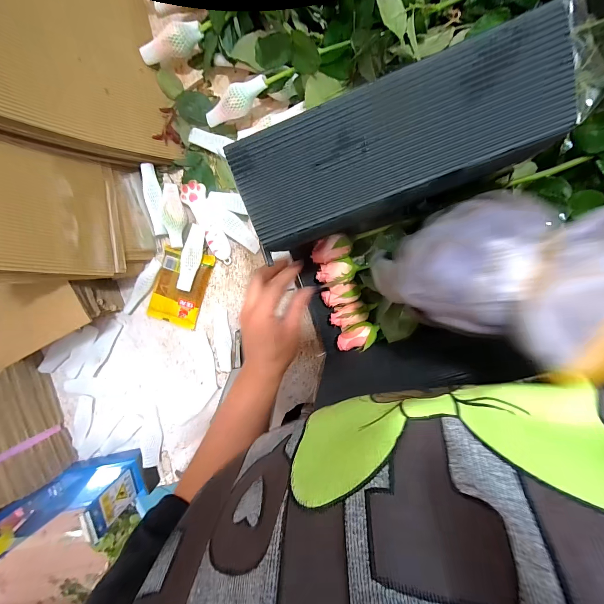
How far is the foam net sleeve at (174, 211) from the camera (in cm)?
40.8
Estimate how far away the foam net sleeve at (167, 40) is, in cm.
36.9
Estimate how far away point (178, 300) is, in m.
0.41
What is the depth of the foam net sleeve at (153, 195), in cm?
40.5
